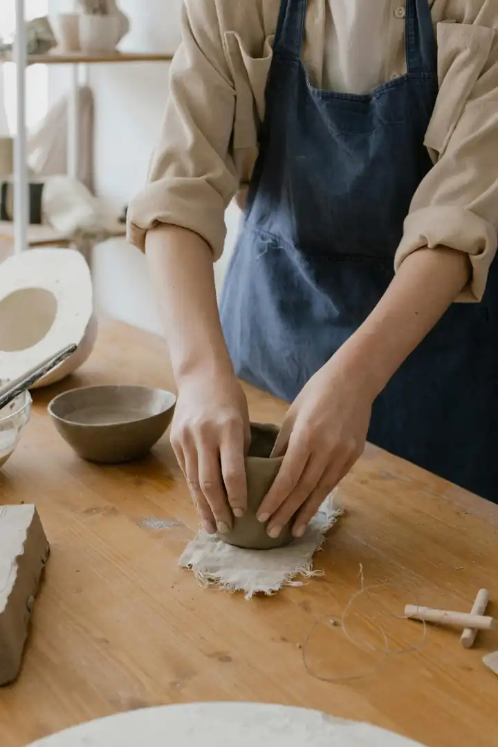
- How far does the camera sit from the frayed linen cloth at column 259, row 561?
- 110.9 centimetres
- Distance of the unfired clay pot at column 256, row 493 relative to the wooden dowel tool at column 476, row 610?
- 19.8 centimetres
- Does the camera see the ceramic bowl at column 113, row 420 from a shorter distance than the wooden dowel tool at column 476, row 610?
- No
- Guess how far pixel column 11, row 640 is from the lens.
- 96.7 centimetres
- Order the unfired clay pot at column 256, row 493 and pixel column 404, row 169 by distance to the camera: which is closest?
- The unfired clay pot at column 256, row 493
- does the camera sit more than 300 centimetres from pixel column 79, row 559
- No
